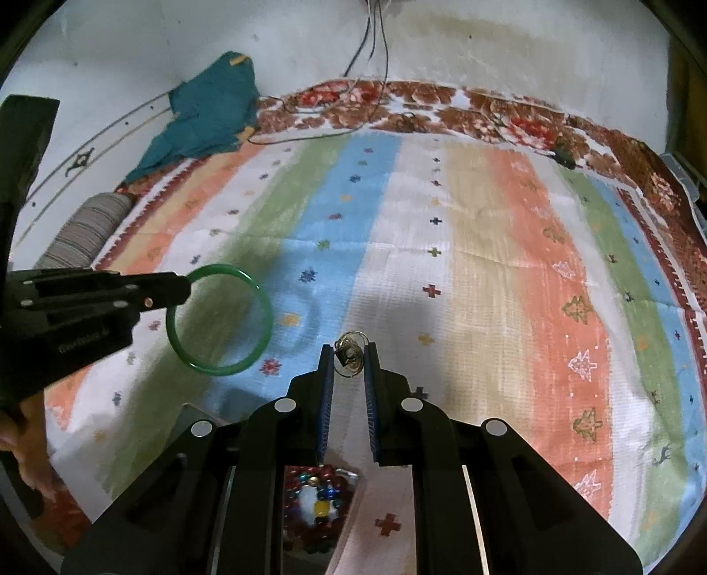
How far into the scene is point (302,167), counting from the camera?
Maybe 49.7 centimeters.
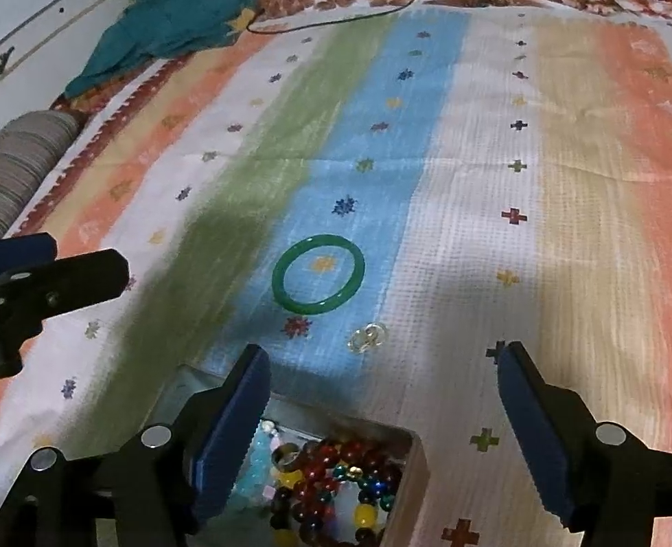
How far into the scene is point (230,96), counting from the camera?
Maybe 55.0 centimeters.
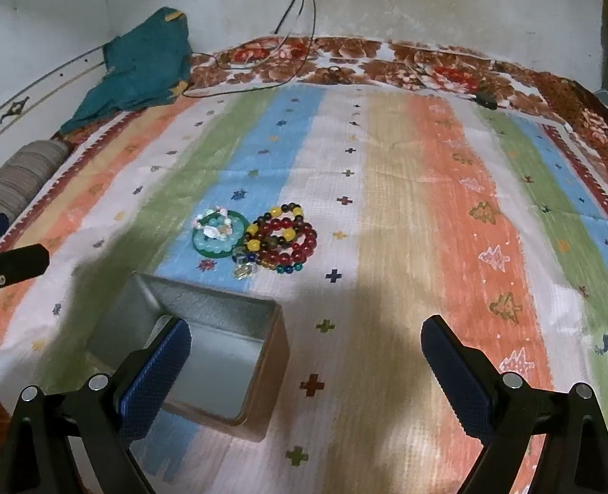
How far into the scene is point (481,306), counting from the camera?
Maybe 25.0 centimeters.
